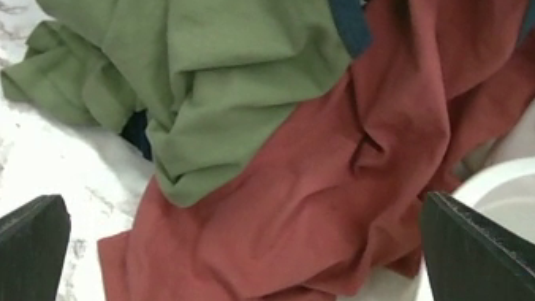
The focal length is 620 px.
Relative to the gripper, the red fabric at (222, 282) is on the left.
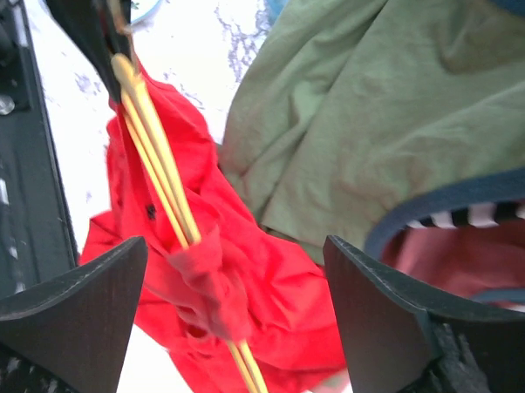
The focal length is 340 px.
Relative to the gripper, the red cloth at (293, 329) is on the right.
